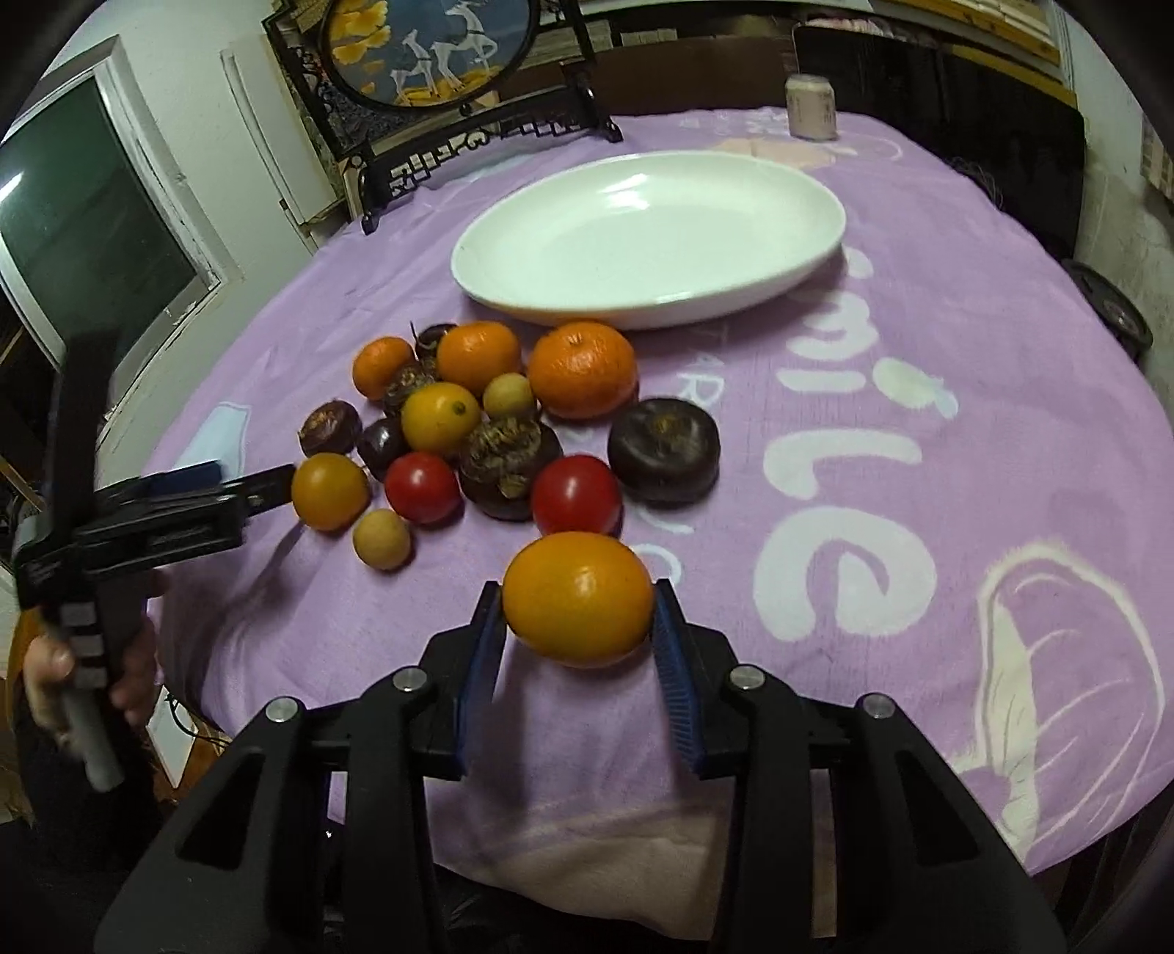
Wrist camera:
(1) By the rule that equal-sized things look smaller with distance, which of two equal-sized objects at these positions would seem smallest, the orange fruit located at (x=577, y=594) or the dark fruit located at (x=662, y=442)?
Solution: the dark fruit
(2) Would the orange fruit located at (x=577, y=594) need a longer hook than the dark fruit located at (x=662, y=442) to pull it in to the camera?
Solution: no
